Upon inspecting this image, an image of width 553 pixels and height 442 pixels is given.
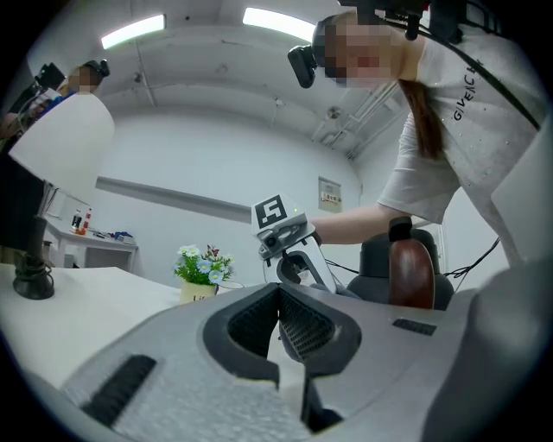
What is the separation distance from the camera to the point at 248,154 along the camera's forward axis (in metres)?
1.75

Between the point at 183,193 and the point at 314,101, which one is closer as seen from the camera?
the point at 183,193

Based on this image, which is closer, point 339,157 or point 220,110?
point 220,110

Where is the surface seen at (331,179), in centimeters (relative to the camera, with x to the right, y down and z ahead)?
(94.8, -69.8, 212.3)

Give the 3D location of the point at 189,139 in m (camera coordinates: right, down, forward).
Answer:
(-1.279, -1.187, 1.530)

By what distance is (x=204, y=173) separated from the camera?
4.897 ft

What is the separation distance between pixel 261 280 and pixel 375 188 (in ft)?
7.74

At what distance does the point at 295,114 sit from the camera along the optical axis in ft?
6.22

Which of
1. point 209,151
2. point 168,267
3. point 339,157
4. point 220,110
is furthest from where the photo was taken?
point 339,157

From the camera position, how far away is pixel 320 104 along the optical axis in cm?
172.0

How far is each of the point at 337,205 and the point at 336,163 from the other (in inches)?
36.21

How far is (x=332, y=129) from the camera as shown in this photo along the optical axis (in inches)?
82.41

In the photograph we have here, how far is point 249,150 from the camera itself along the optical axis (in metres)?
1.77

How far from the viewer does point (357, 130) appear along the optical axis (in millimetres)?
1952

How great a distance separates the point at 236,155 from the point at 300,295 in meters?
1.96

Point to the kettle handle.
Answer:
(410, 272)

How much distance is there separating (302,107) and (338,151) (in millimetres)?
1206

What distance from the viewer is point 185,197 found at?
58.13 inches
